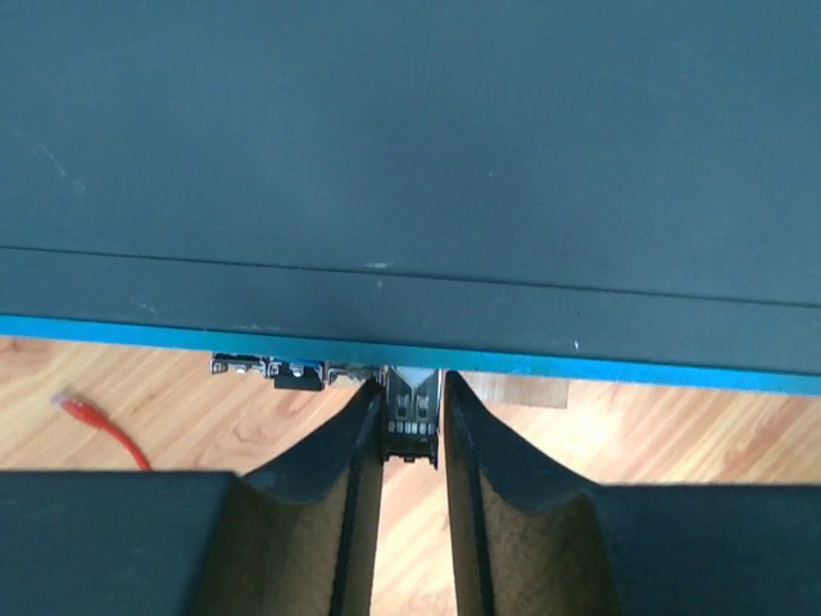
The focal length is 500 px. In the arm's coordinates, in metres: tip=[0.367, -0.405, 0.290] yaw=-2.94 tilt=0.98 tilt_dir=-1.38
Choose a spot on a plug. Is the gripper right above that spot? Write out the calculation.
Plug: at (411, 421)
Spot straight below the gripper: (415, 380)
Error right in the image: about -0.001 m
Error up in the image: about -0.010 m
Image right, in the arm's axes = (cos(yaw), sin(yaw)) = (cos(-2.94), sin(-2.94)) = (-0.980, -0.200)
Image up, in the arm's axes = (-sin(yaw), cos(yaw)) = (0.200, -0.980)
Move = error right * image right + error up * image up = -0.001 * (-0.980, -0.200) + (-0.010) * (0.200, -0.980) = (-0.001, 0.010) m
Target = tip + move = (0.367, -0.405) + (-0.001, 0.010) = (0.366, -0.395) m
Length of the move = sqrt((-0.001)^2 + 0.010^2) = 0.010 m
Lined up (within 0.02 m)? 0.010 < 0.02, so yes
